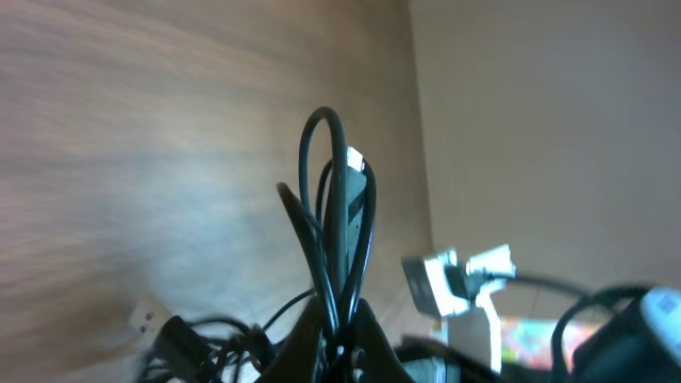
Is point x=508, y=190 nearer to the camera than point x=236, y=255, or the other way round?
Point x=236, y=255.
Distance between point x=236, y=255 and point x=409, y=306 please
48.8 cm.
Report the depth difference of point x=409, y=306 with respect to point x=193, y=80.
42.4 cm.
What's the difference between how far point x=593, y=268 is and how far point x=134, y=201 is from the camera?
47.2 cm.
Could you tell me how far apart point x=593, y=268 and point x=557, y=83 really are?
38.2 cm.
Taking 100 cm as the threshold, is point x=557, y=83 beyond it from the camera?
No.
